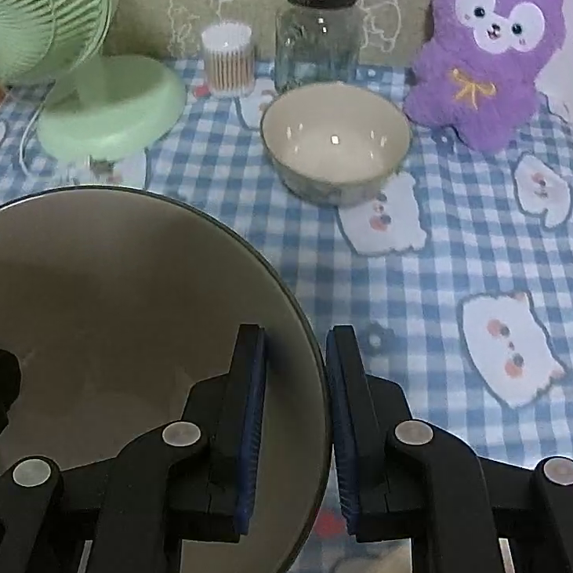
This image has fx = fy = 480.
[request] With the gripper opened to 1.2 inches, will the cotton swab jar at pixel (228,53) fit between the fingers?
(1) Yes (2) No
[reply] 2
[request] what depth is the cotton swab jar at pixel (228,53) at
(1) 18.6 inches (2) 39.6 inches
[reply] 1
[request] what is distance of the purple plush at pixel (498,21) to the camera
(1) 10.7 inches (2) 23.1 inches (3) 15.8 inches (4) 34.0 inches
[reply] 3
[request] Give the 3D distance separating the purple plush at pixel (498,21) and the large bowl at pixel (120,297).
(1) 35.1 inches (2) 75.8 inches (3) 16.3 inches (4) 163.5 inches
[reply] 3
